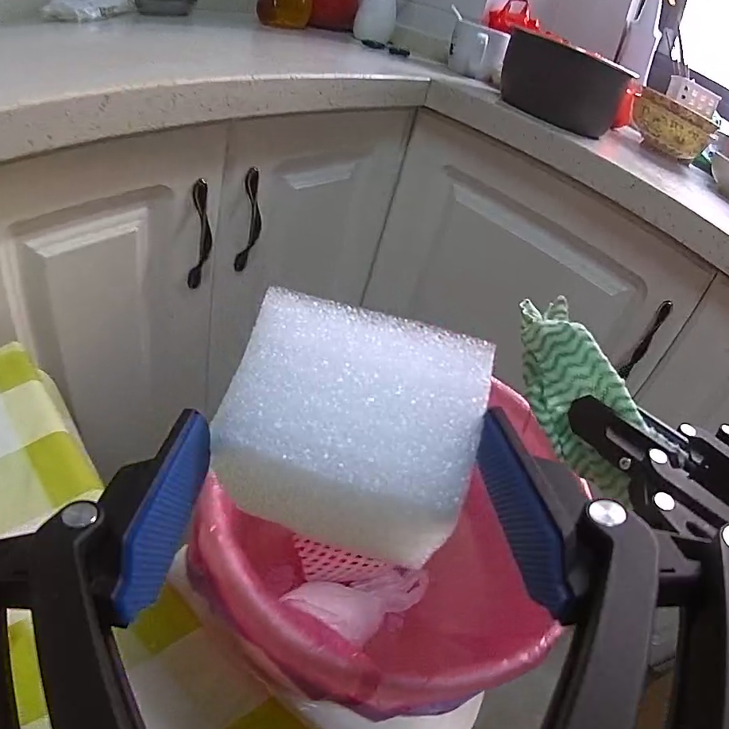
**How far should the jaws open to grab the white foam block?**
The white foam block: about 64 millimetres.

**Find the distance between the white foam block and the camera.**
114 millimetres or so.

